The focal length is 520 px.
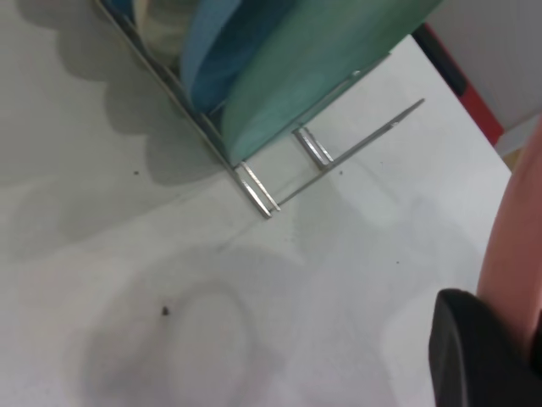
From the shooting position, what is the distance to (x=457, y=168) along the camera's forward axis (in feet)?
1.873

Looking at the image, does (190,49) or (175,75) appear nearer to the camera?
(190,49)

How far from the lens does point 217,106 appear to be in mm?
312

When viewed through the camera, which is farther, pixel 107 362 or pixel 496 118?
pixel 496 118

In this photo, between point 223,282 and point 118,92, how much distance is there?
128 millimetres

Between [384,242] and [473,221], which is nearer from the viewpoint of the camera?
[384,242]

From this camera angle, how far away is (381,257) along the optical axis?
16.15 inches

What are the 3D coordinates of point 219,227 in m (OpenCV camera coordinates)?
(-0.035, 0.011, 0.315)

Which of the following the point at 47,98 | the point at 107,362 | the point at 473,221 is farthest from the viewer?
the point at 473,221

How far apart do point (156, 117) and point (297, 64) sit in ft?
0.411

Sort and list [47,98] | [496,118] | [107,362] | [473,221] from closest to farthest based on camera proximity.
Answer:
1. [107,362]
2. [47,98]
3. [473,221]
4. [496,118]

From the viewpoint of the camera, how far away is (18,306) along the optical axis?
0.224 m

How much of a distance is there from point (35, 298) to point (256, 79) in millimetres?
139

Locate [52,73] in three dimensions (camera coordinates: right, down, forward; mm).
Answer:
(-121, -74, 284)

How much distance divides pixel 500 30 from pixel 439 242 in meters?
1.274

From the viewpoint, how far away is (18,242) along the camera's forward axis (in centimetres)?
23.5

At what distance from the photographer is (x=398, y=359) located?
1.220 ft

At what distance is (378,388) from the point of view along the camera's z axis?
347mm

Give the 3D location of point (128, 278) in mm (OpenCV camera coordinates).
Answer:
(-75, 35, 262)

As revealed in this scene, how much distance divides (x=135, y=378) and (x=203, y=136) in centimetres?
15.6

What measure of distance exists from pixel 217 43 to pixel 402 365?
259mm

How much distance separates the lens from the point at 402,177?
482mm

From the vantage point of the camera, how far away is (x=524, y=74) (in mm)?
1540
